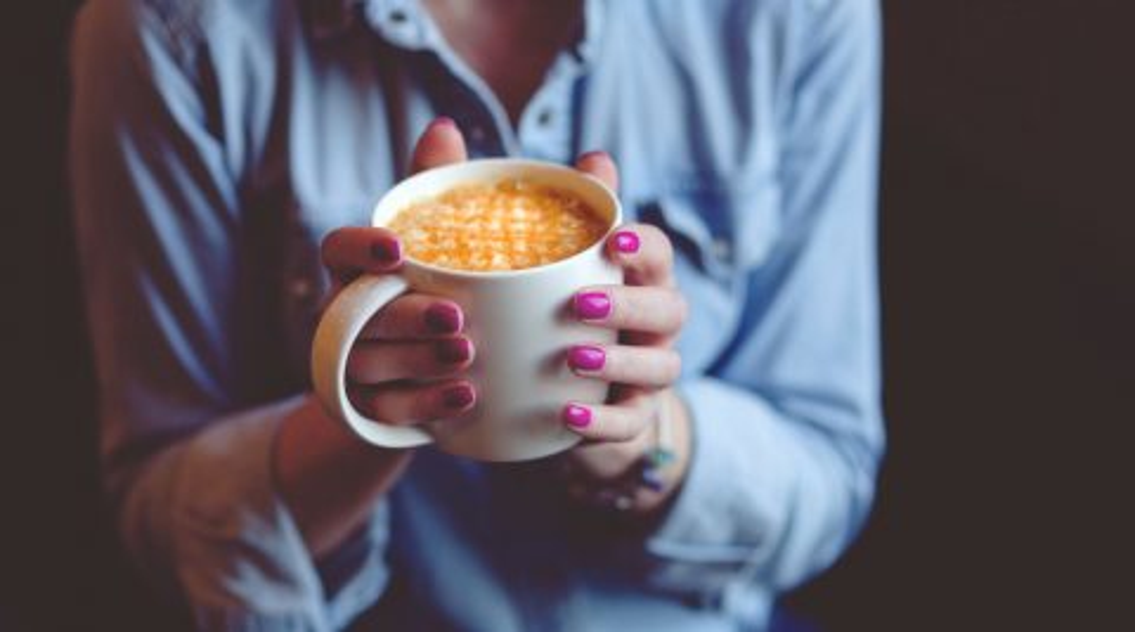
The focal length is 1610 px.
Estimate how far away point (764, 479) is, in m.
0.85
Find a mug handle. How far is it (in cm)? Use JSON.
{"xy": [339, 351], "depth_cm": 57.9}
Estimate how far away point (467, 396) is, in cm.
60.9
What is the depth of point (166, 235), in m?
0.82
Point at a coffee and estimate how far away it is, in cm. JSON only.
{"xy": [497, 226], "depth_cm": 64.2}
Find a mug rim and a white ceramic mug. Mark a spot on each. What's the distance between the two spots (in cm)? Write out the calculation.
Mug rim: at (500, 164), depth ≈ 67.4 cm
White ceramic mug: at (493, 323), depth ≈ 59.3 cm
Difference in the image plane ≈ 6.6 cm
Depth difference = 67.4 - 59.3 = 8.1 cm
Straight-line distance = √(difference in the image plane² + depth difference²) = √(6.6² + 8.1²) = 10.4 cm
